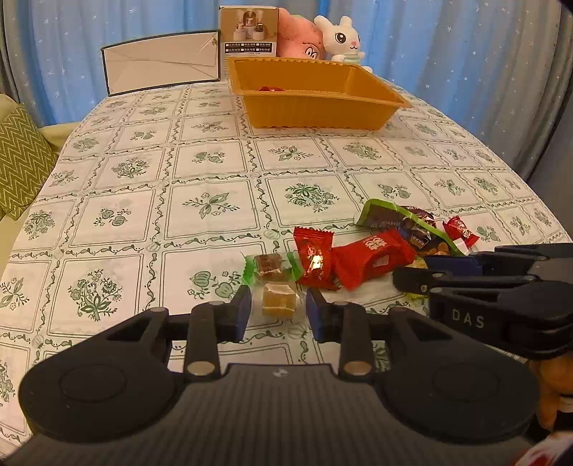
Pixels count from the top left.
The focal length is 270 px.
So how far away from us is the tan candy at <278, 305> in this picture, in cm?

That's 15.9 centimetres.

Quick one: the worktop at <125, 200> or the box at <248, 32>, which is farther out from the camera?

I'd go with the box.

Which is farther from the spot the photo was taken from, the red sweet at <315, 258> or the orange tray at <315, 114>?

Probably the orange tray.

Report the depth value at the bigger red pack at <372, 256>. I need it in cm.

Its depth is about 18.4 centimetres.

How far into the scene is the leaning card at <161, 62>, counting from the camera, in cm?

47.0 centimetres, roughly.

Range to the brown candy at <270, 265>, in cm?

It's 18.9 centimetres away.

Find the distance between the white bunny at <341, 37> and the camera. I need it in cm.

I'd say 51.6 centimetres.

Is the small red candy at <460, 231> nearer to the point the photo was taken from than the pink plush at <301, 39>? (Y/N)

Y

